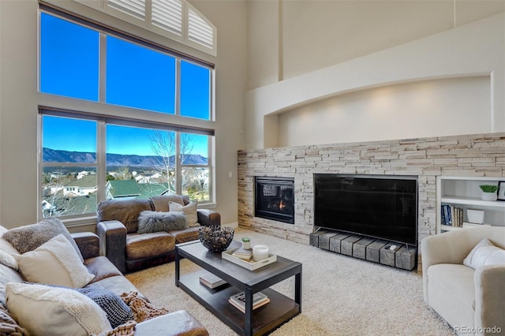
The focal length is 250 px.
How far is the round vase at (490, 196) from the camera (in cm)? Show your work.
Endpoints: (480, 196), (497, 196)
Actual size ≈ 19.1 cm
Size in pixels = 497 - 480 = 17 px
Depth = focal length * actual size / size in pixels = 250 * 19.1 / 17 = 280.9 cm
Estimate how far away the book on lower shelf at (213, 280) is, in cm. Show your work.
Endpoints: (199, 277), (226, 283)
Actual size ≈ 29.4 cm
Size in pixels = sqrt((226 - 199)^2 + (283 - 277)^2) = 28 px
Depth = focal length * actual size / size in pixels = 250 * 29.4 / 28 = 262.5 cm
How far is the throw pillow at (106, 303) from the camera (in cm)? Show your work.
Endpoints: (85, 287), (120, 325)
Actual size ≈ 28.0 cm
Size in pixels = sqrt((120 - 85)^2 + (325 - 287)^2) = 52 px
Depth = focal length * actual size / size in pixels = 250 * 28.0 / 52 = 134.6 cm
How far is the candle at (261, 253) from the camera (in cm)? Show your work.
Endpoints: (258, 244), (258, 261)
Actual size ≈ 15.2 cm
Size in pixels = 261 - 244 = 17 px
Depth = focal length * actual size / size in pixels = 250 * 15.2 / 17 = 223.5 cm
